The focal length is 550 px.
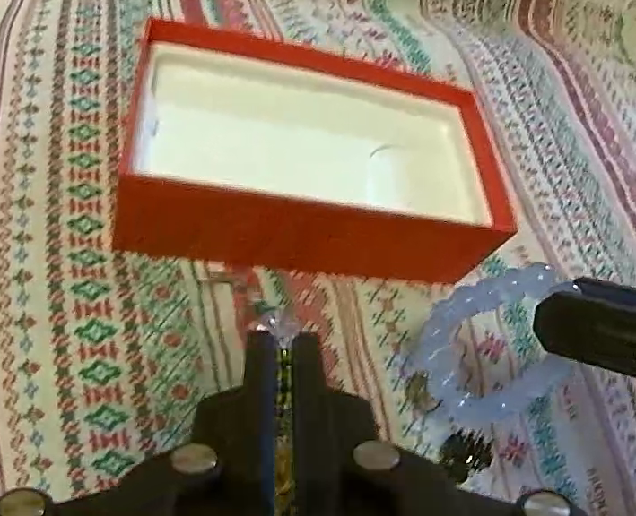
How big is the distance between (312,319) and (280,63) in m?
0.123

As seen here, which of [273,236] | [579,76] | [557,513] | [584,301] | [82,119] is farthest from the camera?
[579,76]

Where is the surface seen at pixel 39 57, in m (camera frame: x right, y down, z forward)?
(-0.146, -0.103, 0.249)

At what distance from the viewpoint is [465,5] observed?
0.425 metres

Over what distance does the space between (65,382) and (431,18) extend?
378 millimetres

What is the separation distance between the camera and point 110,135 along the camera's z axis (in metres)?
0.253

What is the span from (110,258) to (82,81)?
10.3 centimetres

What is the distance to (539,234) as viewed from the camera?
0.325m

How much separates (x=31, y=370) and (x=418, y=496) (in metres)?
0.170

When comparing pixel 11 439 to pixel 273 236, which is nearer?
pixel 11 439

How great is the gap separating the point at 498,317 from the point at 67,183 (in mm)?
226

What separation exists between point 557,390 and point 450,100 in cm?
17.1

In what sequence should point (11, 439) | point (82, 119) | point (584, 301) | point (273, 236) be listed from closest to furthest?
1. point (584, 301)
2. point (11, 439)
3. point (273, 236)
4. point (82, 119)

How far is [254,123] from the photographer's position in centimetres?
24.4

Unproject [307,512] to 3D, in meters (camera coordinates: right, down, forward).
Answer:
(-0.001, 0.037, 0.073)

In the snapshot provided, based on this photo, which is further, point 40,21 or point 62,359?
point 40,21

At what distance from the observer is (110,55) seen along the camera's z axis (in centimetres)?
26.7

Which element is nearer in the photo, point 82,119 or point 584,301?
point 584,301

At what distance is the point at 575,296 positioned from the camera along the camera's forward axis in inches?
5.69

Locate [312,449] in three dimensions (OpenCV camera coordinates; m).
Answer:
(-0.001, 0.030, 0.084)

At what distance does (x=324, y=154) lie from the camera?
0.821ft

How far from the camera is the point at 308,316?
24.5 centimetres

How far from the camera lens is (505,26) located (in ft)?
1.459
